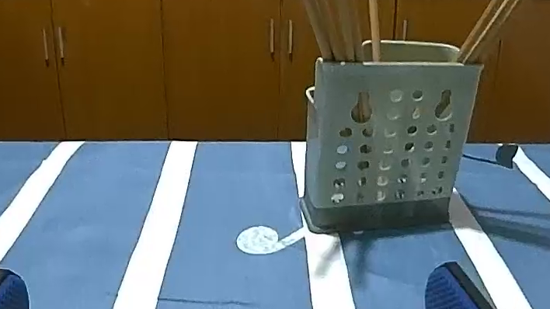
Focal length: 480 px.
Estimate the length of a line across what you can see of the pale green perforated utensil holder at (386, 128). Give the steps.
Real size ≈ 15.4 cm
Opposite edges: (386, 228), (396, 41)
Size in the image = sqrt((396 - 386)^2 + (228 - 41)^2) = 187 px
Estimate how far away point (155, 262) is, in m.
0.341
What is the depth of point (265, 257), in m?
0.346
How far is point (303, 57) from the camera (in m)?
1.512
